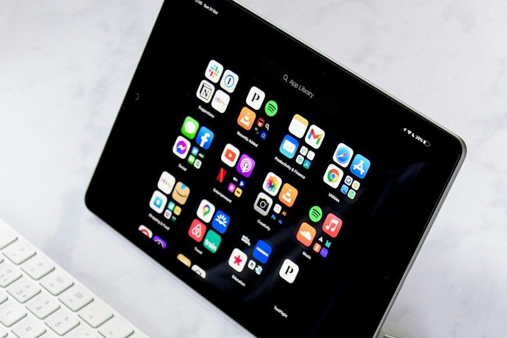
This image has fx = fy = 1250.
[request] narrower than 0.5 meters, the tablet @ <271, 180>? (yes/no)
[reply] yes
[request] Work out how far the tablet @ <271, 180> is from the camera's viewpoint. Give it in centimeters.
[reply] 78.0 centimeters
